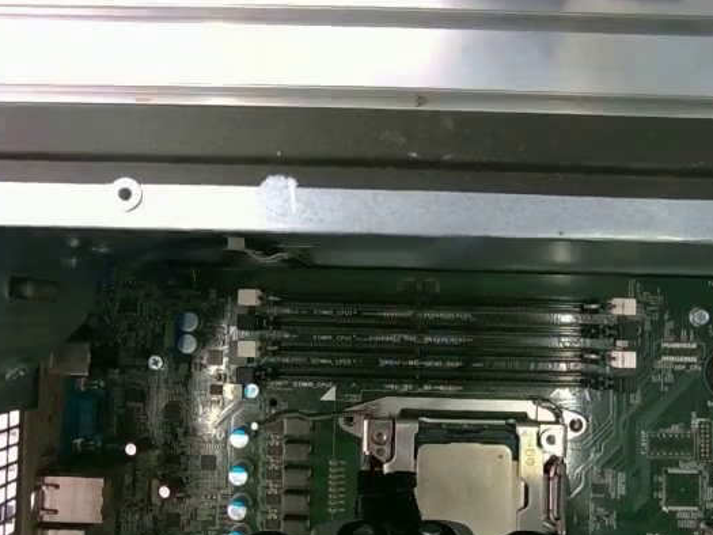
Please compute the straight-line distance between the surface at 44,145 and the surface at 94,194. Answer in centimeters. A rough figure will do.
1
How distant is the surface at 186,110 from the surface at 228,410? Answer in centimeters. A rough figure will do.
17
i need the depth for the surface at 44,145
Answer in centimeters. A rough figure will do.
8
I'm checking: the surface at 186,110 further than 4 centimeters from the camera?
Yes
If I'm looking through this camera, how far away is the surface at 523,46? Answer in centimeters. A rough figure will do.
26
Of the surface at 693,336 and the surface at 94,194, which one is farther from the camera?
surface at 693,336
How far is the surface at 228,410 from where the picture was taken? Answer in centimeters. A rough figure will do.
22
Let me know the depth of the surface at 576,35. Answer in centimeters. A rough figure will do.
27
